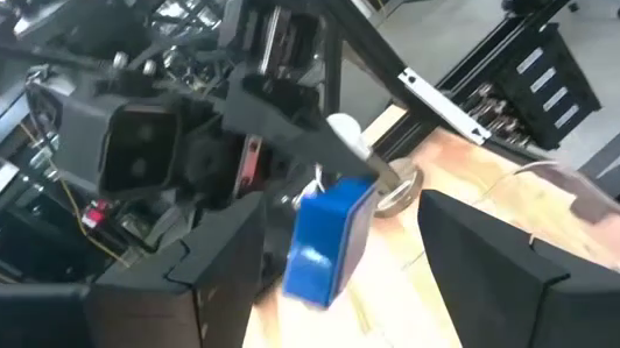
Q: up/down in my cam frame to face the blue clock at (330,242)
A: down
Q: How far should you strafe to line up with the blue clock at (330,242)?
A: 0.004 m left
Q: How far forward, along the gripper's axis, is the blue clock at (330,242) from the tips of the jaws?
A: 0.008 m
